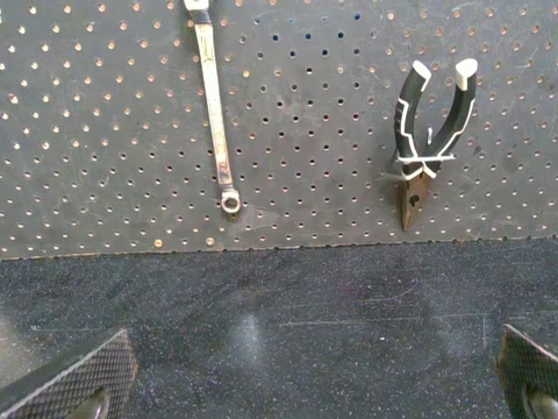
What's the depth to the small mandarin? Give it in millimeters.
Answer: not in view
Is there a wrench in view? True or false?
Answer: true
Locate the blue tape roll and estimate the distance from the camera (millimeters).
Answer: not visible
